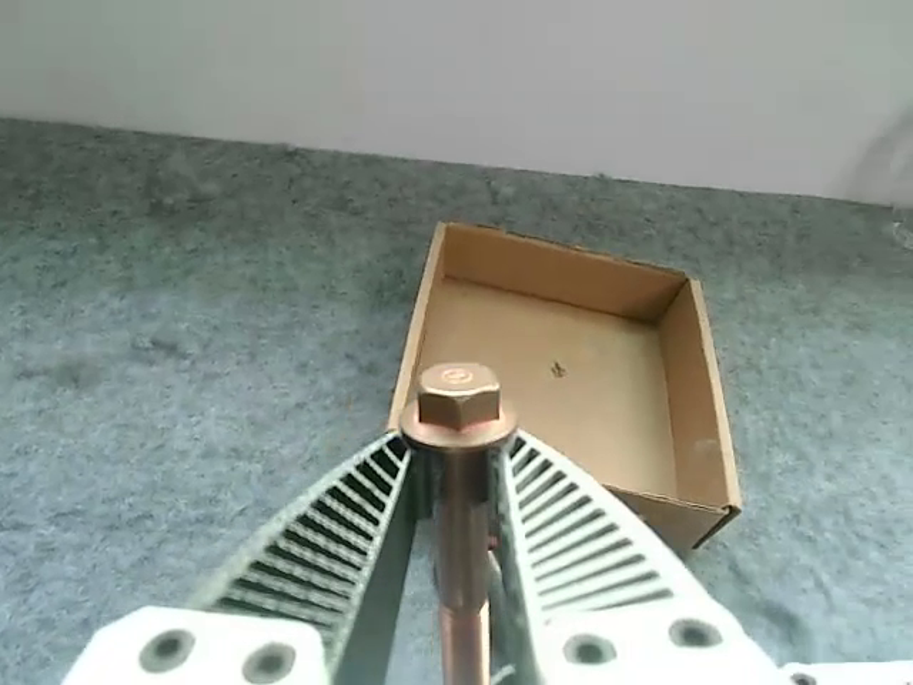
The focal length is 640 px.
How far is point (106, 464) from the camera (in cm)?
27.8
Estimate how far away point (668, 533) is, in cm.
28.5
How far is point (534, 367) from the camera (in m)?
0.358
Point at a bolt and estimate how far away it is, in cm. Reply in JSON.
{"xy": [457, 396], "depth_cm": 11.0}
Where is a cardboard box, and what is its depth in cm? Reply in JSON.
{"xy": [571, 387], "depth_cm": 35.3}
